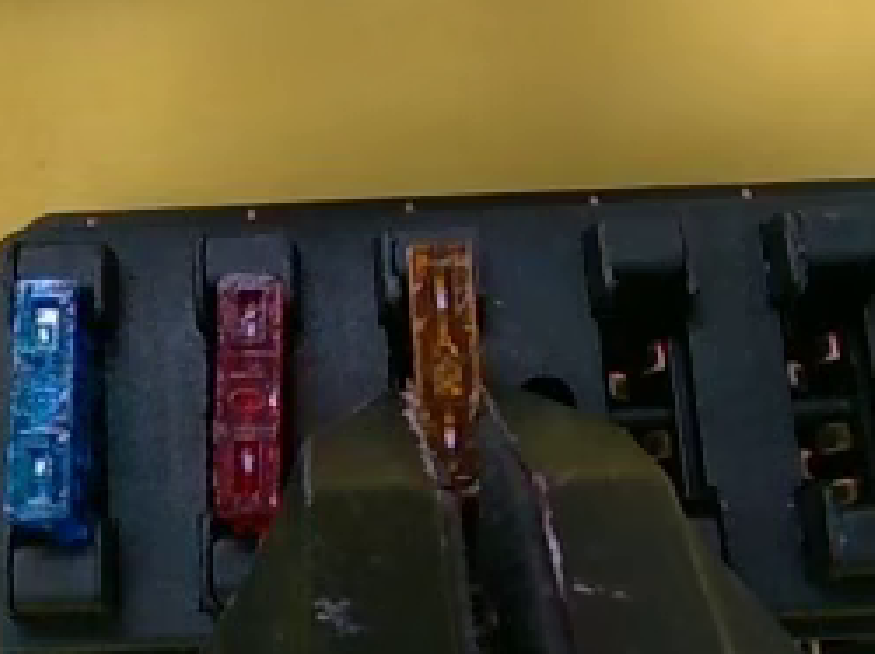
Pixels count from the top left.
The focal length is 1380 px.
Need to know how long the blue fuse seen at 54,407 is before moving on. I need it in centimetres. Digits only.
2.1
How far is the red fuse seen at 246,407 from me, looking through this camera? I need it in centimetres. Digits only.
11.0
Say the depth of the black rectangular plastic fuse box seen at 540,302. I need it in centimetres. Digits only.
11.7
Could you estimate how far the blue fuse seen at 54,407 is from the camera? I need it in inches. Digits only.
4.2
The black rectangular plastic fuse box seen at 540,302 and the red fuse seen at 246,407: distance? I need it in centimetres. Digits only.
2.7
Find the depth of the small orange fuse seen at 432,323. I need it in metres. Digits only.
0.109
